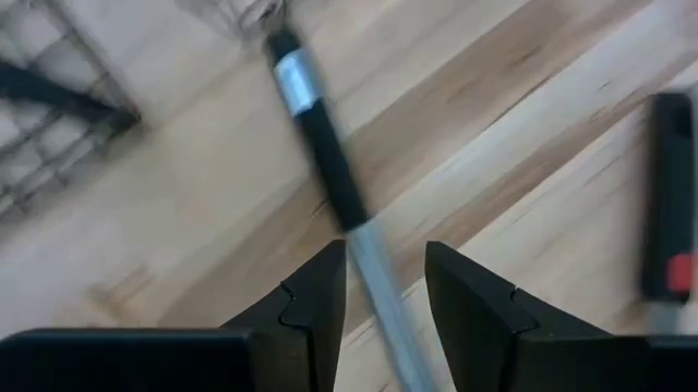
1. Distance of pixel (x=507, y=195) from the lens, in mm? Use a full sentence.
Pixel (x=507, y=195) sits 211 millimeters from the camera.
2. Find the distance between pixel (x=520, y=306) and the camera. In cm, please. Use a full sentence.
In this image, the depth of pixel (x=520, y=306) is roughly 6.4 centimeters.
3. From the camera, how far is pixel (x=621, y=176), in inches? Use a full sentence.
Relative to the camera, pixel (x=621, y=176) sits at a depth of 8.5 inches.
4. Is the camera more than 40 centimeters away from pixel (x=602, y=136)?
Nope.
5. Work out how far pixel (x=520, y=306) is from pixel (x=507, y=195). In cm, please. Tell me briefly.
Straight-line distance, pixel (x=520, y=306) to pixel (x=507, y=195): 16.1 centimeters.
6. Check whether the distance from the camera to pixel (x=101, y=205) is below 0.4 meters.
Yep.
